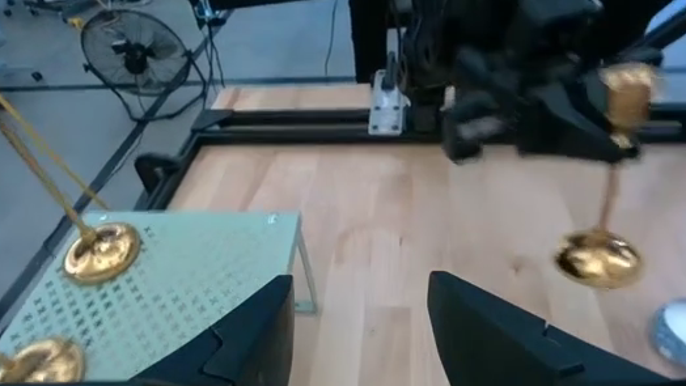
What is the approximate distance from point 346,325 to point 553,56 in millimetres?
308

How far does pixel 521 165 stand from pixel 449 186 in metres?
0.107

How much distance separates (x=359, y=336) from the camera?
428 mm

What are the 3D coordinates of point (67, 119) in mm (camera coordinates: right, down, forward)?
(-1666, -444, 2474)

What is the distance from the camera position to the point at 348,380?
1.302 ft

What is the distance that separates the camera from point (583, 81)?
32.8cm

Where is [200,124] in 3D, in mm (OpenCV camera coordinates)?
(-241, -115, 709)

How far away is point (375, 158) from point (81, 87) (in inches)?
112.50

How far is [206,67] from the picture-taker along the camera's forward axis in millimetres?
2794

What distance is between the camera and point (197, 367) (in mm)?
59

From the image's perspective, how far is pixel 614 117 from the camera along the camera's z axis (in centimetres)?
30.7

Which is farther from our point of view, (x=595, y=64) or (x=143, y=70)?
(x=143, y=70)

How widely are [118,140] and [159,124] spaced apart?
0.760ft

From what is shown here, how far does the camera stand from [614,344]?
40.3cm

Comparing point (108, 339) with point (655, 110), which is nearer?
point (108, 339)

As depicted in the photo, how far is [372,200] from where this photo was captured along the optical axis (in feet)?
1.870

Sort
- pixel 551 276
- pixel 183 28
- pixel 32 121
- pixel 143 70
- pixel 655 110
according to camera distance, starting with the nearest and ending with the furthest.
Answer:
pixel 551 276, pixel 655 110, pixel 143 70, pixel 32 121, pixel 183 28

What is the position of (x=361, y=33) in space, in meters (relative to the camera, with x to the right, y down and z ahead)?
(0.038, -0.330, 0.896)

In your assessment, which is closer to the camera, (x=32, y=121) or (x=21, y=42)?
(x=32, y=121)

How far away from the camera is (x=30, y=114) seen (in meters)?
2.555

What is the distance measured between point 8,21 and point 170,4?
1640 mm

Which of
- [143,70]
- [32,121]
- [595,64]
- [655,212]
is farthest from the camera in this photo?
[32,121]

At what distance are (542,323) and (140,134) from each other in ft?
8.252
